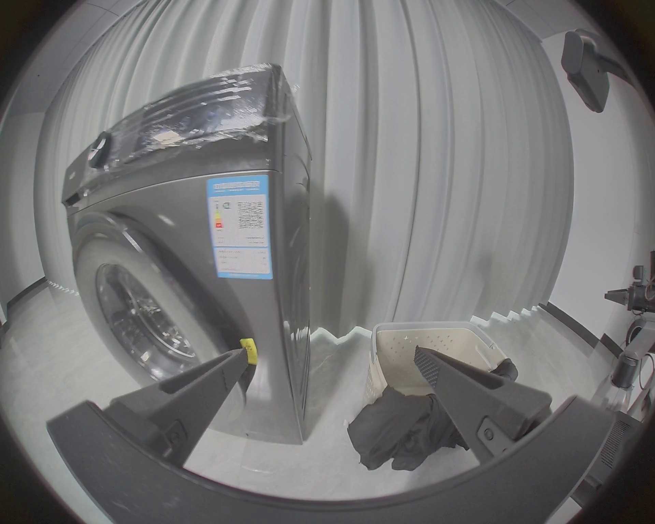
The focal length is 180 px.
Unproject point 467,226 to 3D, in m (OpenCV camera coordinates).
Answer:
(0.689, -0.174, 0.727)

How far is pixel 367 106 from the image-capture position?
22.13 inches

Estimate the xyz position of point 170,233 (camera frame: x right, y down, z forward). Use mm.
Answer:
(-193, -34, 172)

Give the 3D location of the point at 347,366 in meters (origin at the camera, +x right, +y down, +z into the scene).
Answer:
(0.092, 0.481, 0.741)

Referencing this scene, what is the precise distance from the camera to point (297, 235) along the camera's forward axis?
31.1 centimetres

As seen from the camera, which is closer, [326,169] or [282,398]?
[282,398]

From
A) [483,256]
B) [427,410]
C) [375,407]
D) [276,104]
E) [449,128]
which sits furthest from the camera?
[483,256]

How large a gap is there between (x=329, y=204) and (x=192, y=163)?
0.617 metres

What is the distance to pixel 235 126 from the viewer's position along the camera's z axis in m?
0.128

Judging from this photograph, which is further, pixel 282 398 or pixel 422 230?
pixel 422 230

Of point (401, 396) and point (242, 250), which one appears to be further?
point (401, 396)

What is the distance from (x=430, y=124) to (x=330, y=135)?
46.3cm

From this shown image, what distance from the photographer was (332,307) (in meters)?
0.854

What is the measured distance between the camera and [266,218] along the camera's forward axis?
6.71 inches

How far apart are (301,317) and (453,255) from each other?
0.837 metres

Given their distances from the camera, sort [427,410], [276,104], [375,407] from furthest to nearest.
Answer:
[375,407] > [427,410] > [276,104]

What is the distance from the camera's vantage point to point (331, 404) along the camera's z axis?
1.829 feet

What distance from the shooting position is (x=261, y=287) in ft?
0.646

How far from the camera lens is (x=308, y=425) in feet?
1.559

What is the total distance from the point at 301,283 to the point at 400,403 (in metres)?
0.319

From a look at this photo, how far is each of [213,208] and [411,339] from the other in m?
0.617

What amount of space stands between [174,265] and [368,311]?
880 millimetres

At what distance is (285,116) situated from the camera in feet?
0.490
